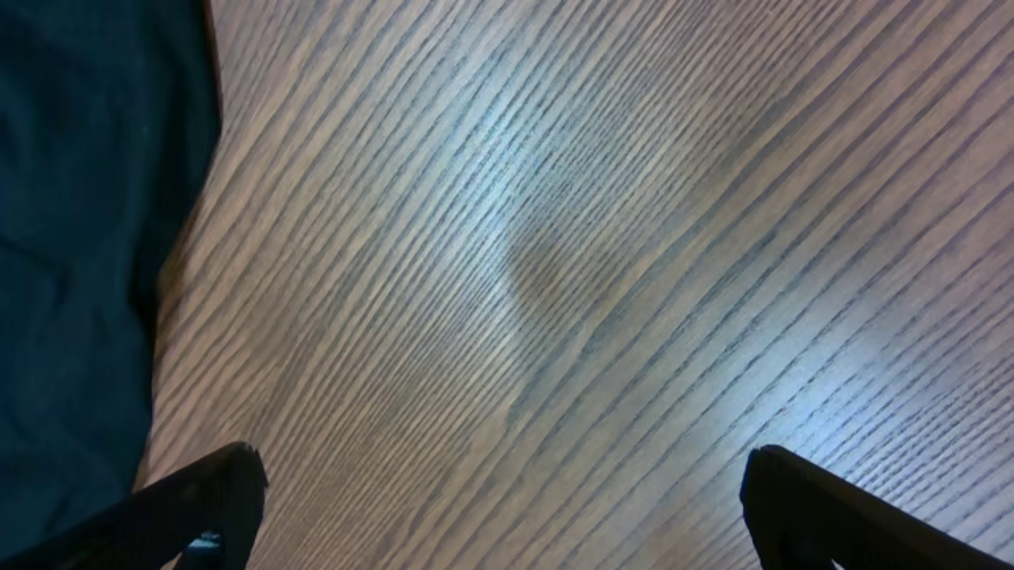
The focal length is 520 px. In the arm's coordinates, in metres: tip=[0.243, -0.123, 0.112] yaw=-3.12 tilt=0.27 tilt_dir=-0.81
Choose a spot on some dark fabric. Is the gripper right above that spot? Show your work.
Dark fabric: pixel (106, 76)
Spot straight below the gripper: (558, 301)
Offset right in the image ~ -0.206 m
Offset up in the image ~ 0.093 m
Image right, in the arm's axes = (cos(yaw), sin(yaw)) = (cos(-3.12), sin(-3.12)) = (-1.000, -0.022)
Image up, in the arm's axes = (-sin(yaw), cos(yaw)) = (0.022, -1.000)
Move = offset right * image right + offset up * image up = -0.206 * (-1.000, -0.022) + 0.093 * (0.022, -1.000) = (0.208, -0.088) m
Goal = tip + move = (0.243, -0.123) + (0.208, -0.088) = (0.451, -0.211) m
Length of the move = sqrt(0.208**2 + (-0.088)**2) = 0.226 m
Lined up (within 0.02 m)? 0.226 >= 0.02, so no
